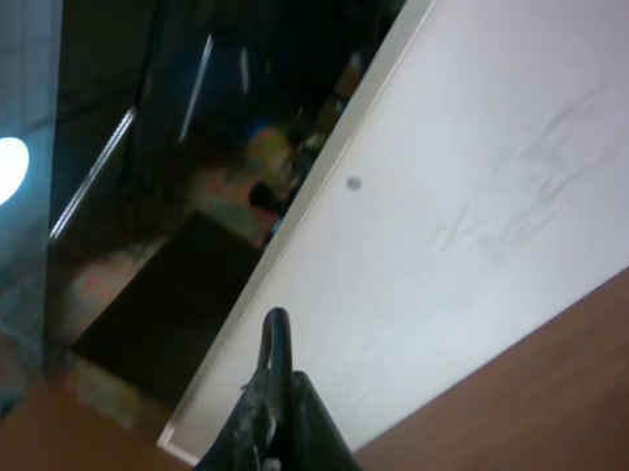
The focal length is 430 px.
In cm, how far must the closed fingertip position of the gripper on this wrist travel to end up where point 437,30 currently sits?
44.2

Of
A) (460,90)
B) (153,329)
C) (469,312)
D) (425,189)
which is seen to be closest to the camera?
(460,90)

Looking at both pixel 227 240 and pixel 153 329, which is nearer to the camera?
pixel 153 329

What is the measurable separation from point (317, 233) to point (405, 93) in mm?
233

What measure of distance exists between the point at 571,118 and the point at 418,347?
0.404 m

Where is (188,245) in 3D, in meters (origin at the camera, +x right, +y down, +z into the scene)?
(-0.495, 0.038, 1.632)

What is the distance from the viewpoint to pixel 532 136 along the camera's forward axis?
0.475 metres

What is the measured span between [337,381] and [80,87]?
5.268 feet

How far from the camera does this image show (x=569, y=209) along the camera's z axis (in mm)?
512

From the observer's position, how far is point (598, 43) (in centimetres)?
41.2

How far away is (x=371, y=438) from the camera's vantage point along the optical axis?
0.883 metres

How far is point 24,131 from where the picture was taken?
141.1 cm

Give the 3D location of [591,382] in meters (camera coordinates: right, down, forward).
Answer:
(0.304, 0.162, 0.486)

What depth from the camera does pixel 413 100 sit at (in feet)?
1.592

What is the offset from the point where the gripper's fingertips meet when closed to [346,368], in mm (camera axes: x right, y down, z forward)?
(64, 207, 685)

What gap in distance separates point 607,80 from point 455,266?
0.272 metres

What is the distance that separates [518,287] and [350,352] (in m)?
0.300

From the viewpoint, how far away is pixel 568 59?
0.425m

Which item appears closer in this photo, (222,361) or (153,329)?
(222,361)

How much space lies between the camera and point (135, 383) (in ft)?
3.795

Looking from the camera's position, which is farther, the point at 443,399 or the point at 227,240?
the point at 227,240

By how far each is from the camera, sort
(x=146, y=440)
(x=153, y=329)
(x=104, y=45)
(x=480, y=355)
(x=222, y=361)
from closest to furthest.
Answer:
(x=480, y=355) < (x=222, y=361) < (x=146, y=440) < (x=153, y=329) < (x=104, y=45)

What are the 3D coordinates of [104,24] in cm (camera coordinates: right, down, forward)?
(-78.7, -79.3, 153.0)

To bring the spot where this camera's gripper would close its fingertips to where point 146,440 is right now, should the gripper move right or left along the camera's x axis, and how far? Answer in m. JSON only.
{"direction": "left", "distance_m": 0.470}

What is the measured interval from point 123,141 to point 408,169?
5.466 feet

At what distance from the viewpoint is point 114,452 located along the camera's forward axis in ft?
3.636

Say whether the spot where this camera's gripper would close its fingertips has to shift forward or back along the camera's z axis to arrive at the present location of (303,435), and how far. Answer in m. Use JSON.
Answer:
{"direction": "back", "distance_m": 0.031}
